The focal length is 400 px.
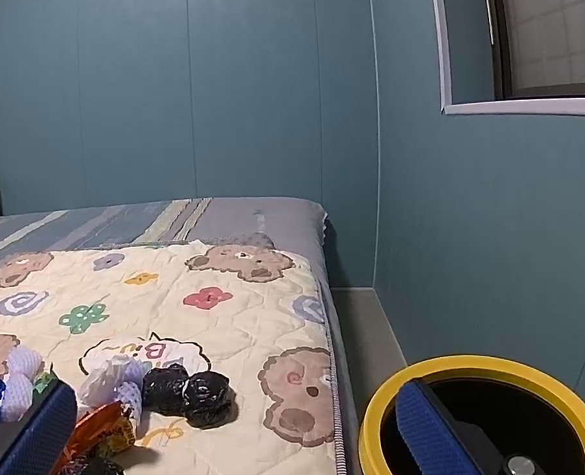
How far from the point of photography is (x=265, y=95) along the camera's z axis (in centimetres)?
177.3

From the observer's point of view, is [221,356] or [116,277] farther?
[116,277]

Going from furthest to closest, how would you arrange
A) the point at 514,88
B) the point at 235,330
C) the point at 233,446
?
the point at 514,88 → the point at 235,330 → the point at 233,446

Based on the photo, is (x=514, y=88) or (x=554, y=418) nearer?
(x=554, y=418)

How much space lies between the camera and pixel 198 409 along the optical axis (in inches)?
15.11

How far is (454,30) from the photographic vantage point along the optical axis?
937 millimetres

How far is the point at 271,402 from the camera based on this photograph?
419 millimetres

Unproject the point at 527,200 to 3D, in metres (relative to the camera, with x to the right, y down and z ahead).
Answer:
(0.423, -0.072, 0.622)

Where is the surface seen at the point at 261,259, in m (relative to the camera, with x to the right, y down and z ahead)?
(-0.066, 0.047, 0.849)

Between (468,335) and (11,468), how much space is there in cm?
95.0

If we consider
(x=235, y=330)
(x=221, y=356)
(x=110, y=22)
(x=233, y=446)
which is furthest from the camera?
(x=110, y=22)

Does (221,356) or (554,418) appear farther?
(221,356)

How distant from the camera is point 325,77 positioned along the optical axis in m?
1.747

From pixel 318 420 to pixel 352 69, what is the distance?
5.514ft

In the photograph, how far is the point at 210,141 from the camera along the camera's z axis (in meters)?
1.831

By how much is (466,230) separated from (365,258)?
3.562 feet

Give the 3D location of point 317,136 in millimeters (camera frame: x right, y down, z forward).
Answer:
(125, -471, 1823)

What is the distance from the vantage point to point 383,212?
1.810 m

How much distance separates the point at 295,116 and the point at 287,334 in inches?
55.60

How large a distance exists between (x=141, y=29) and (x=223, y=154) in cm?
77.3

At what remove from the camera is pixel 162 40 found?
1691mm

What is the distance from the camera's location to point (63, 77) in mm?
1716

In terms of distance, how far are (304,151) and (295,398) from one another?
153.2 cm
